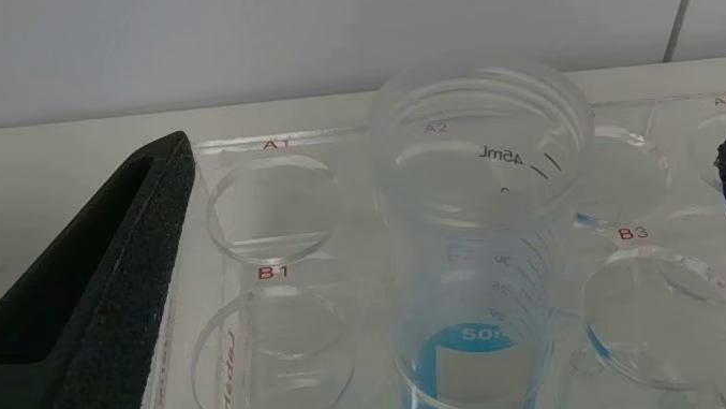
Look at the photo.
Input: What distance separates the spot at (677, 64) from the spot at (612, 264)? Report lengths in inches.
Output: approximately 6 in
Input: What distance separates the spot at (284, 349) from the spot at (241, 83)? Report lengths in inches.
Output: approximately 5 in
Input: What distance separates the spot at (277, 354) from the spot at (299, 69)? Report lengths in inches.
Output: approximately 5 in
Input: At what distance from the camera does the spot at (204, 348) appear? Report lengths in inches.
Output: approximately 8 in
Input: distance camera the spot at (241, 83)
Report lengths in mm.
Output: approximately 281 mm
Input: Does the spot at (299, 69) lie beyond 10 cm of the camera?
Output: yes
